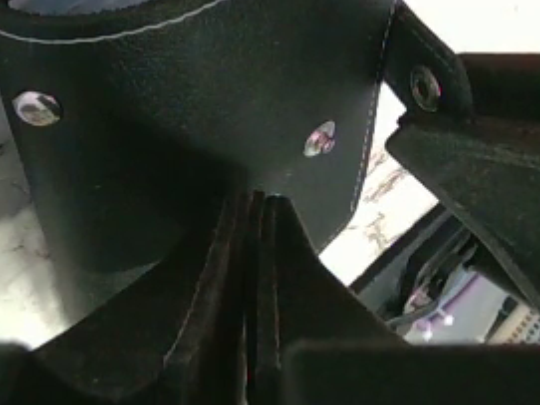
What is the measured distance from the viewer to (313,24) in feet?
0.429

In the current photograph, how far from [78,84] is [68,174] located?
2.0 cm

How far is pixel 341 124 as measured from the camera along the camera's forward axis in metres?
0.162

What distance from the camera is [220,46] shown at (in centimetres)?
11.5

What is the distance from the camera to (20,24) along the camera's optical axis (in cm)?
10.0

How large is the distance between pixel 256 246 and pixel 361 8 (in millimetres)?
51

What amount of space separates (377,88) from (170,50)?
0.067m

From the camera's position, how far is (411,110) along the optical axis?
160 mm

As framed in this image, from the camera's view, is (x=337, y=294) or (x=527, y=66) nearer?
(x=337, y=294)

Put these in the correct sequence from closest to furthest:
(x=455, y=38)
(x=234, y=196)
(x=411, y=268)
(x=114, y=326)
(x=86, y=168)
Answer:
(x=114, y=326) → (x=86, y=168) → (x=234, y=196) → (x=455, y=38) → (x=411, y=268)

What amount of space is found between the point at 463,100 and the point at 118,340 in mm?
91

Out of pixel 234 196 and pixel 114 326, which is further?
pixel 234 196

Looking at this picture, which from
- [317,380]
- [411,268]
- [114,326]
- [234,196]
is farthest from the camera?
[411,268]

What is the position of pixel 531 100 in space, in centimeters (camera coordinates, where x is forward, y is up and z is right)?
(15.9, 2.1, 5.4)

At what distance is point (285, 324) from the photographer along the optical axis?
0.086 meters

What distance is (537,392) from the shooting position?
0.033m

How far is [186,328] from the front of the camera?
0.085 metres

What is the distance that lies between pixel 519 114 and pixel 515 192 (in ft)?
0.084

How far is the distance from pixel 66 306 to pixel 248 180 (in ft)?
0.160

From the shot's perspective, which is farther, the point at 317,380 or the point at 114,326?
the point at 114,326

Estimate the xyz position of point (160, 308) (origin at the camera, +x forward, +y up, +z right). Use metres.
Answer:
(0.091, -0.012, -0.012)

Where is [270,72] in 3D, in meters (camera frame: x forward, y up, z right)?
(0.130, 0.022, 0.000)

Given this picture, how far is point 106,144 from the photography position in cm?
11.7
